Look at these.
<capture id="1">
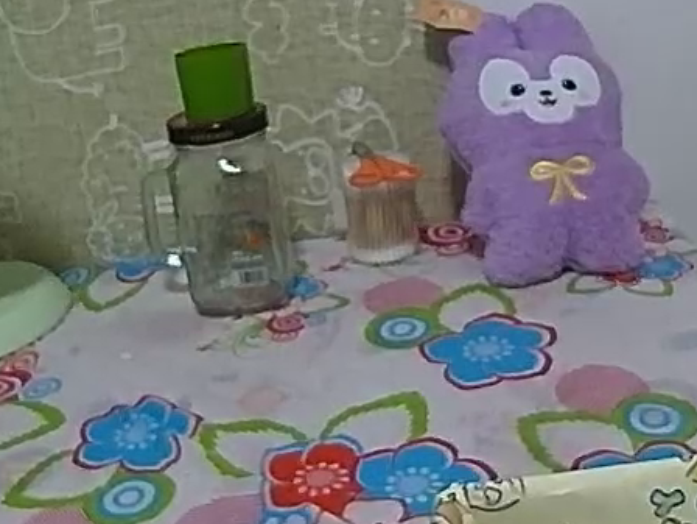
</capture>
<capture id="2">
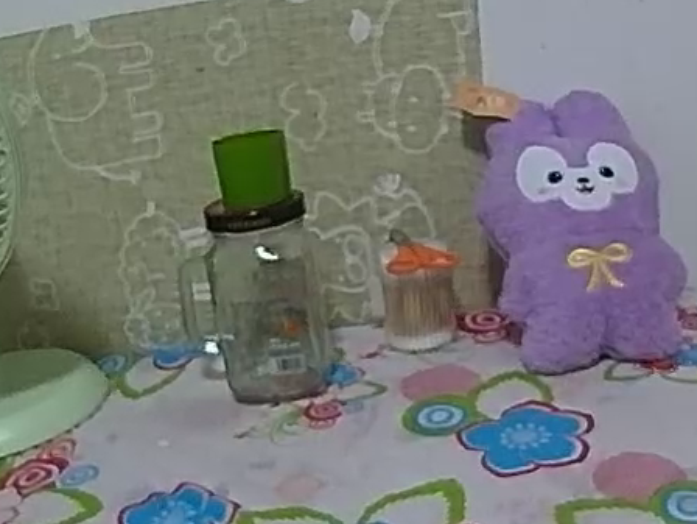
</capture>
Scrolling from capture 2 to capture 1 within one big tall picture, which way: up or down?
down
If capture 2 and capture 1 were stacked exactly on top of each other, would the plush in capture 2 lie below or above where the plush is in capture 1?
below
